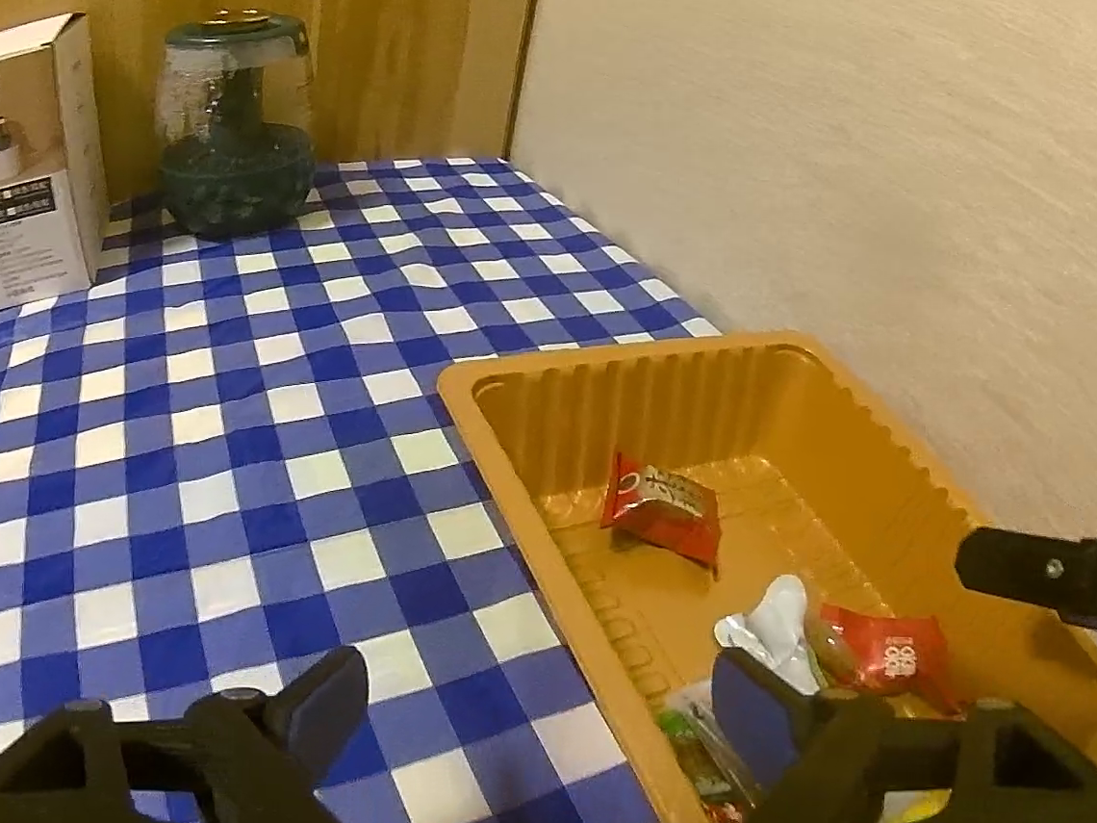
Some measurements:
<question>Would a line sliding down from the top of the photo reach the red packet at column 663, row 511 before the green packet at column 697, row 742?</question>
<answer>Yes.</answer>
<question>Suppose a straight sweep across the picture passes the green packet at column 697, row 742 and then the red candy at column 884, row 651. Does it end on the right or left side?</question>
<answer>Right.</answer>
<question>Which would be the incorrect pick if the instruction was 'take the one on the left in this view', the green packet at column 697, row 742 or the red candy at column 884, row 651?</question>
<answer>The red candy.</answer>
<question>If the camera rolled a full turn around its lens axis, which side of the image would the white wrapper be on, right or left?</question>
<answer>Right.</answer>
